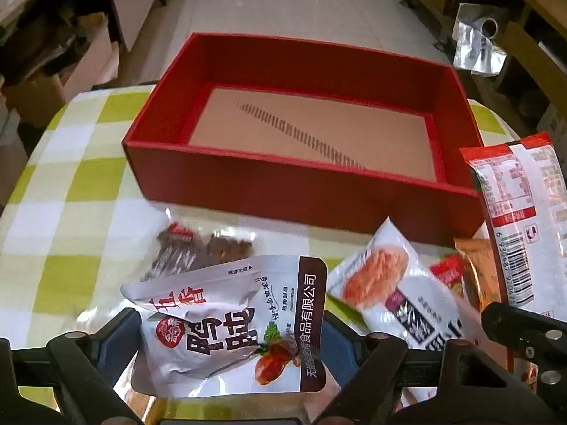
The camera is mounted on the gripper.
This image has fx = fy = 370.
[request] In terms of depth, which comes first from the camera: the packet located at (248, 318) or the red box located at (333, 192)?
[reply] In the depth comparison of the packet located at (248, 318) and the red box located at (333, 192), the closer one is the packet.
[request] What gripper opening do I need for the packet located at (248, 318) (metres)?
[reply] Width-wise, the packet located at (248, 318) comes in at 0.069 metres.
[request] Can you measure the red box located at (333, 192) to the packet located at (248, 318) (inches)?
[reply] distance from the red box located at (333, 192) to the packet located at (248, 318) is roughly 5.7 inches
